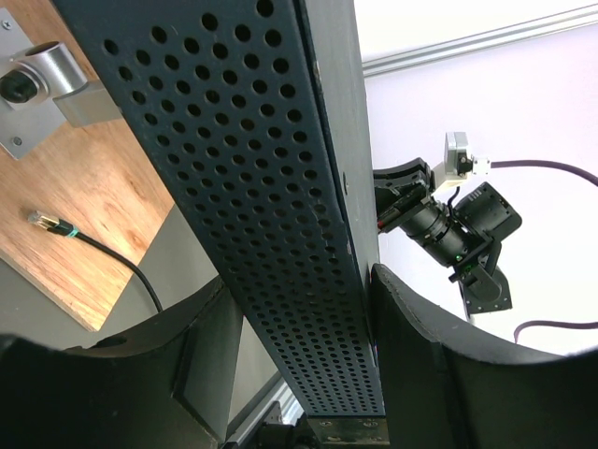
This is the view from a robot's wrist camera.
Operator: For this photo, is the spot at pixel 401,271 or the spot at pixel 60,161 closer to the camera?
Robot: The spot at pixel 60,161.
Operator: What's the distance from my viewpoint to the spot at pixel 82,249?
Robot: 37.1 cm.
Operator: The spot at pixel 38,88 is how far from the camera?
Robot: 29.7 cm.
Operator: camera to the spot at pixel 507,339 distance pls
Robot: 87.2 cm.
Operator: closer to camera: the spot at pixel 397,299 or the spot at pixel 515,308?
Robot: The spot at pixel 397,299.
